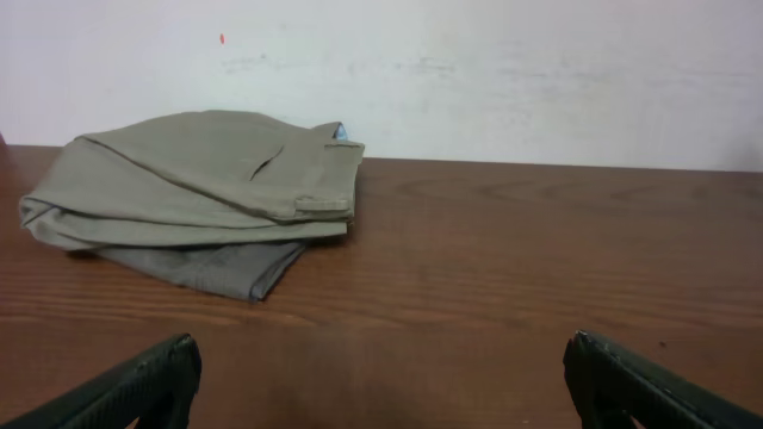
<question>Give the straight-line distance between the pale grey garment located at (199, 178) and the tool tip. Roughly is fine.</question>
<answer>The gap is 35 cm.</answer>
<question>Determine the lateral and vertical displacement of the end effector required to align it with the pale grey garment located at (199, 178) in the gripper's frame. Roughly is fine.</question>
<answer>It's 18 cm to the left and 6 cm down in the gripper's frame.</answer>
